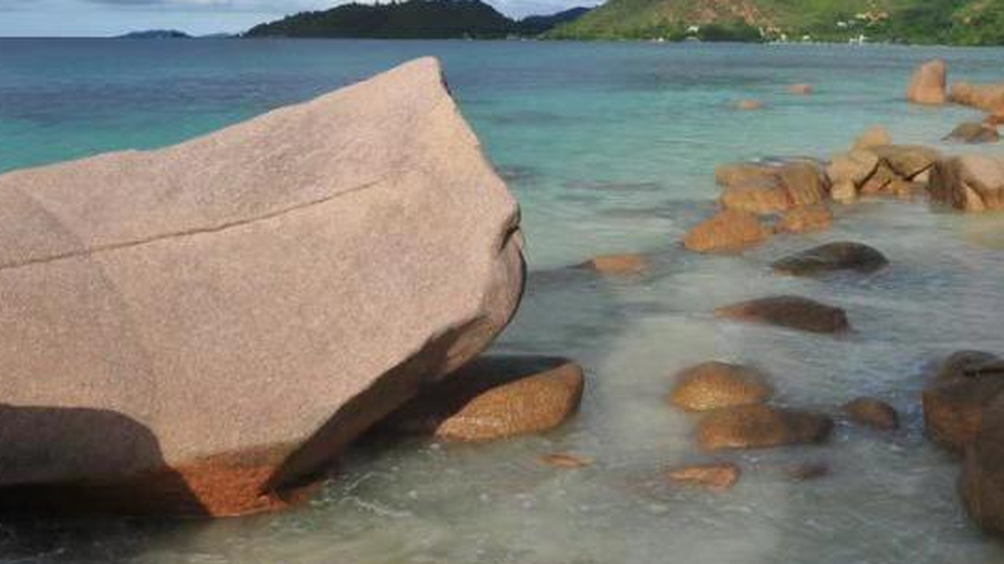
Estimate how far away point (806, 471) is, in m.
7.012
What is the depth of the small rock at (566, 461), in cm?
723.0
